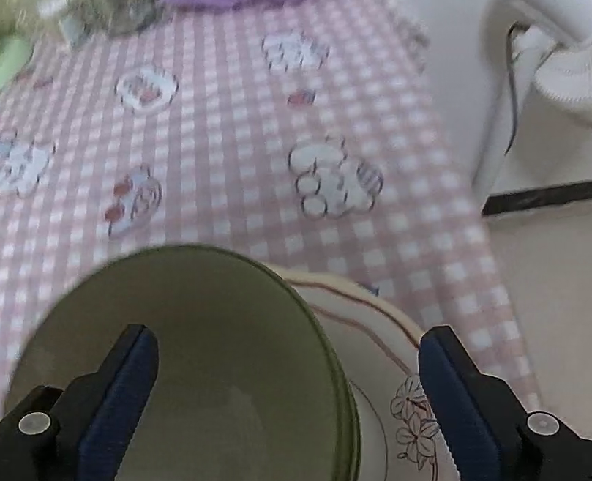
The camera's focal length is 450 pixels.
How far off is the point at (564, 132) from whoever took this picture? Reply in plain English.
The distance from the camera to the point at (564, 132) is 882 mm.
For this image, determine the depth of the point at (88, 119). Reply in plain English.
In this image, the depth of the point at (88, 119) is roughly 409 mm.
Camera-to-point at (232, 383) range? Reply in plain English.
The distance between the camera and the point at (232, 383) comes out to 140 mm.
The point at (181, 22) — depth? Reply in plain English.
The camera is separated from the point at (181, 22) by 495 mm.
Checking: how far is the point at (447, 170) from my camera right now? Reply in plain English.
The distance between the camera and the point at (447, 170) comes out to 321 mm.
For the log: distance between the point at (88, 119) and the point at (342, 345)? Reply in plain English.
Going straight from the point at (88, 119) to the point at (342, 345) covers 347 mm.
I'm checking: the point at (342, 345) further than 130 mm from the camera?
Yep.
